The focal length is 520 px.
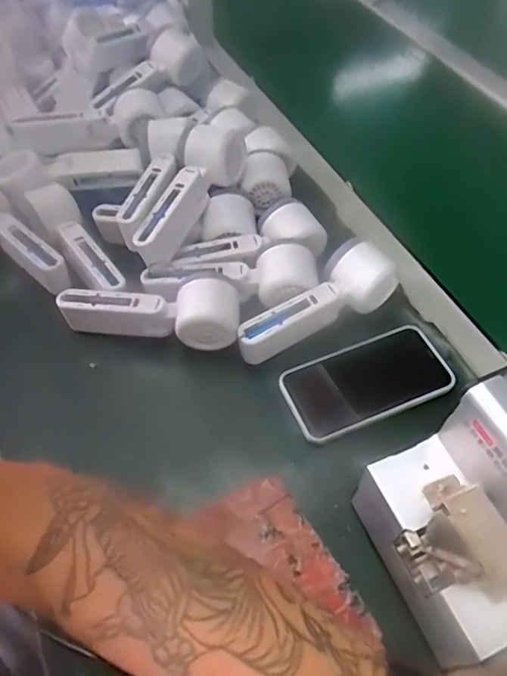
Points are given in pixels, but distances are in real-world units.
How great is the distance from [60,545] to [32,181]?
399 millimetres

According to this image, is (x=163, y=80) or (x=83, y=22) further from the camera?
(x=163, y=80)

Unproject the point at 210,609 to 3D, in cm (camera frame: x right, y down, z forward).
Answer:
(-2.0, 12.9, 24.7)

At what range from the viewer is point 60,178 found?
1.727 feet

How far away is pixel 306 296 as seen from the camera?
0.471 m

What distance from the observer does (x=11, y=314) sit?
1.603ft

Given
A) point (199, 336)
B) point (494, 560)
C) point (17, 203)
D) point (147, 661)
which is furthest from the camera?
point (17, 203)

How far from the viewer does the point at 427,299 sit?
0.507 meters

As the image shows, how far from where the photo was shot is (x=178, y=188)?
0.477 m

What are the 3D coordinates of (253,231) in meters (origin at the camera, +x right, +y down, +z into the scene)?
(0.000, -0.109, 0.530)

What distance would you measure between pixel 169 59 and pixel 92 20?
9.2 centimetres

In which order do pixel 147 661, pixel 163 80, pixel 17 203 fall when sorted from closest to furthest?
pixel 147 661, pixel 17 203, pixel 163 80

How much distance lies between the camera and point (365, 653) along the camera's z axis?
0.251 m

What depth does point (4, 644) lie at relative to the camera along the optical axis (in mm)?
475

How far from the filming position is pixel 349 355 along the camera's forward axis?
1.573ft

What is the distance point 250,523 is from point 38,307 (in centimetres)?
27.9

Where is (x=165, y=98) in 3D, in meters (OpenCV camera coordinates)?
(-0.097, -0.265, 0.574)

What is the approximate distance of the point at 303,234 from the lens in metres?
0.513

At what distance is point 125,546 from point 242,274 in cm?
28.2

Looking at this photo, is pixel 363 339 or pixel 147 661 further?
pixel 363 339

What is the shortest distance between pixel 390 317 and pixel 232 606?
31.7 cm

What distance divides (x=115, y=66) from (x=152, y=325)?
0.338 m

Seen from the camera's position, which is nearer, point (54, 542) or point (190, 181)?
point (54, 542)
